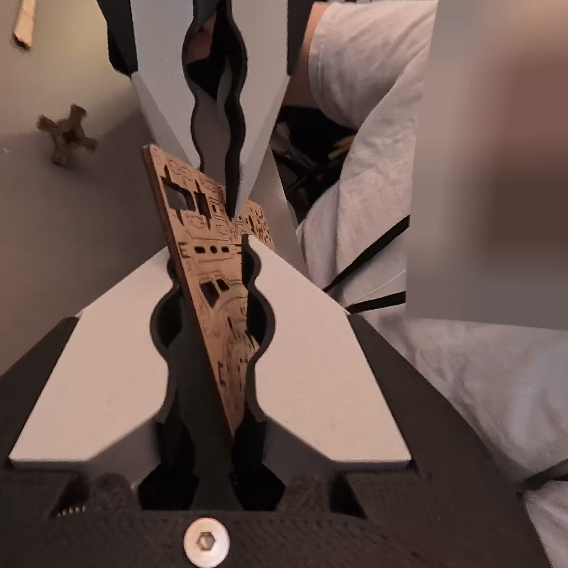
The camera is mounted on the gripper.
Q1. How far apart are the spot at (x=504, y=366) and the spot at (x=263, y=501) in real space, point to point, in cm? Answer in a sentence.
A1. The segment joining the spot at (x=504, y=366) and the spot at (x=263, y=501) has a length of 19.9 cm.

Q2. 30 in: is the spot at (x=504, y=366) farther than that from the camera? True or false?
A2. False

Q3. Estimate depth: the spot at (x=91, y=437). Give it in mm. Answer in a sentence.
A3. The spot at (x=91, y=437) sits 63 mm from the camera.

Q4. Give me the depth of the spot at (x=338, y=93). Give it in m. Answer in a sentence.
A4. The distance from the camera to the spot at (x=338, y=93) is 0.416 m.

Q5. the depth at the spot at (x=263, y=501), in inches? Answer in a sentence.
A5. The spot at (x=263, y=501) has a depth from the camera of 7.3 in.

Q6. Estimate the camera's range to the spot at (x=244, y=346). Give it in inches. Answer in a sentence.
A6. Looking through the camera, the spot at (x=244, y=346) is about 5.1 in away.

